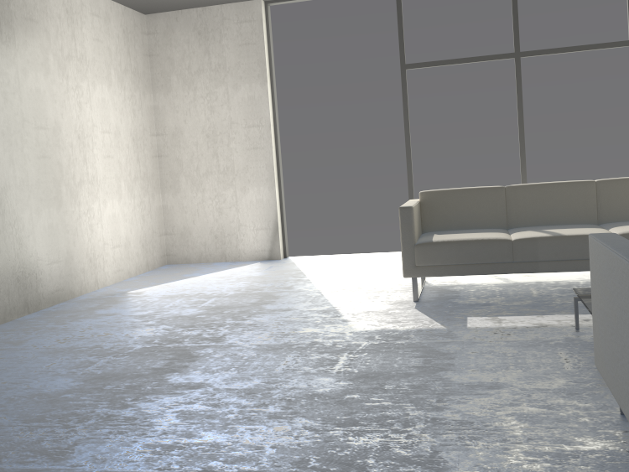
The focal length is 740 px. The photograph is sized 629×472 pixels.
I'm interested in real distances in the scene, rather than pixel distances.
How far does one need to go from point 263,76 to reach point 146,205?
167cm

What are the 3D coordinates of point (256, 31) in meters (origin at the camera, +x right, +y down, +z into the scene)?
(-0.56, -1.95, 7.05)

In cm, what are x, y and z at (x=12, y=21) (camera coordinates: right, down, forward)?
(-210, -150, 508)

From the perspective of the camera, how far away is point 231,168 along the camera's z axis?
724cm

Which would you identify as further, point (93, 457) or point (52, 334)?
point (52, 334)

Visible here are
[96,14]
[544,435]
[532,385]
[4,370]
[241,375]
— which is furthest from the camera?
[96,14]

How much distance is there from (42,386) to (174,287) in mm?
2637

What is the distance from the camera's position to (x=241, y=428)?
8.39 ft

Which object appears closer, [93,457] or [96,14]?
[93,457]

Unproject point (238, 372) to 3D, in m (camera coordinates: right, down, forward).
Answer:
(-0.33, 0.60, 3.27)

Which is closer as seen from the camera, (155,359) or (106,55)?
(155,359)

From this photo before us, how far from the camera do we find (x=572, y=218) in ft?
16.2

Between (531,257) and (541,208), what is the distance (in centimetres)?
66

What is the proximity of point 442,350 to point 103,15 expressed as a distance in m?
4.55

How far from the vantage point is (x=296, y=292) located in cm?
529

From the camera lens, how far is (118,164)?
21.5ft

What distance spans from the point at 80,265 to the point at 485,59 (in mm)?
3993

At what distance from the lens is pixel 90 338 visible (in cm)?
420

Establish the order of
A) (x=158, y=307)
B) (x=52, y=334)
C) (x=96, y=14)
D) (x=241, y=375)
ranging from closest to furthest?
(x=241, y=375)
(x=52, y=334)
(x=158, y=307)
(x=96, y=14)

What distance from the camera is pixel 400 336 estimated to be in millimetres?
3745

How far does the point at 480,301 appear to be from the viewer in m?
4.50

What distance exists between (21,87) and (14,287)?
141 centimetres

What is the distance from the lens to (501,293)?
4.70 m
